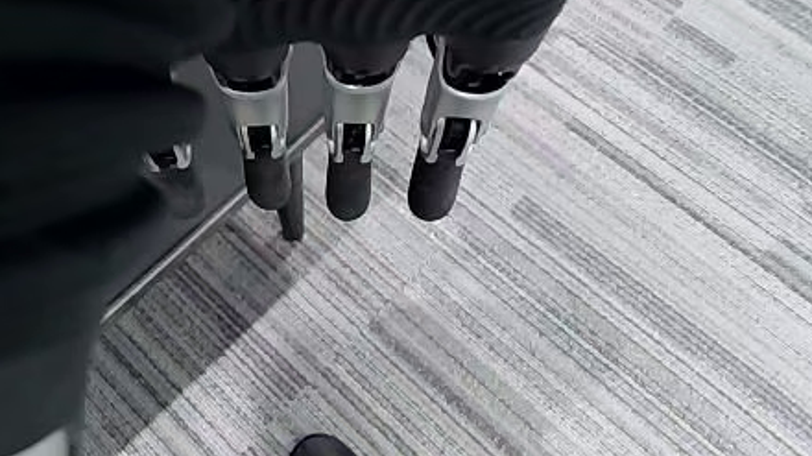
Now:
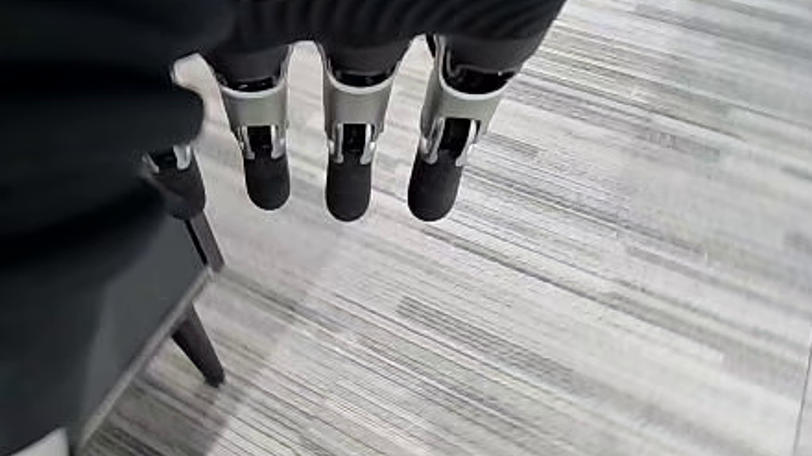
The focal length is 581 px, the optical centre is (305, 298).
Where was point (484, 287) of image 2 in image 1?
[620, 207]
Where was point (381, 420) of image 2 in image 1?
[461, 322]
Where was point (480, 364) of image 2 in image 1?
[590, 293]
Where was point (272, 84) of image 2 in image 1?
on the gripper
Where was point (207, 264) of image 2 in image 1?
hidden
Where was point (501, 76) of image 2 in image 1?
on the gripper
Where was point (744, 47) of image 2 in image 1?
out of view
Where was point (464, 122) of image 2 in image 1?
on the gripper
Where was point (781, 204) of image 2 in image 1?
out of view
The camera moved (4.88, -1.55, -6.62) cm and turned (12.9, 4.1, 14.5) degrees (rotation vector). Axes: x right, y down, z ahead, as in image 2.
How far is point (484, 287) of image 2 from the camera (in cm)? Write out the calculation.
In image 1: (620, 207)
Lens distortion: small
Corrected for the turn = (620, 207) rotated by (-12.9, -4.1, -14.5) degrees = (547, 272)
Disparity in x = 547 - 484 = 63 px
Pixels from centre = 547 - 305 = 242 px
Depth = (focal length · move right - pixels from centre · move ahead) / disparity = (581 · 4.88 - 242 · (-6.62)) / 63 = (2835.28 - (-1602.04)) / 63 = 4437.32 / 63 = 70.4 cm
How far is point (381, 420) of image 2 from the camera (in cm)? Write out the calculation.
In image 1: (461, 322)
Lens distortion: small
Corrected for the turn = (461, 322) rotated by (-12.9, -4.1, -14.5) degrees = (439, 418)
Disparity in x = 439 - 381 = 58 px
Pixels from centre = 439 - 305 = 134 px
Depth = (focal length · move right - pixels from centre · move ahead) / disparity = (581 · 4.88 - 134 · (-6.62)) / 58 = (2835.28 - (-887.08)) / 58 = 3722.36 / 58 = 64.2 cm
